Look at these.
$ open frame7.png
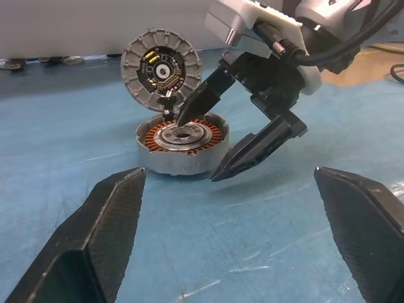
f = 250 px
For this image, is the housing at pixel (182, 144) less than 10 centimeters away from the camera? no
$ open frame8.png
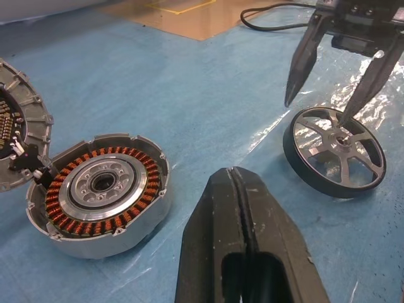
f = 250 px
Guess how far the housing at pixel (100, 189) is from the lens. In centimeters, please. roughly 17.1 centimeters
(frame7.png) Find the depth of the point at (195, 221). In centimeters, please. roughly 19.0 centimeters
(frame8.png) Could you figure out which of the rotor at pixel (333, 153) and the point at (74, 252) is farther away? the rotor at pixel (333, 153)
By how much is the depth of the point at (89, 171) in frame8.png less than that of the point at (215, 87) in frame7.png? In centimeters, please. 6.4 centimeters
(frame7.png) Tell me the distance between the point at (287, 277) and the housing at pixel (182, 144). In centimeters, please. roughly 13.9 centimeters
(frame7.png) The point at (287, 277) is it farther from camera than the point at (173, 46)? no
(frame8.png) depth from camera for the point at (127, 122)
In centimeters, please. roughly 26.5 centimeters
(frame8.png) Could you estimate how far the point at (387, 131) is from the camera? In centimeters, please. roughly 24.9 centimeters
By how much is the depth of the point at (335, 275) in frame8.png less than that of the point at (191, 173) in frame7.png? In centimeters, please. 7.9 centimeters
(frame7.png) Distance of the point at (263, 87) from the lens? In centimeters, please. roughly 20.0 centimeters
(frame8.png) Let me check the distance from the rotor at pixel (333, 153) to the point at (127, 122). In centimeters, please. roughly 19.9 centimeters
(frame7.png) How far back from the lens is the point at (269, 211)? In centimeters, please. roughly 19.7 centimeters
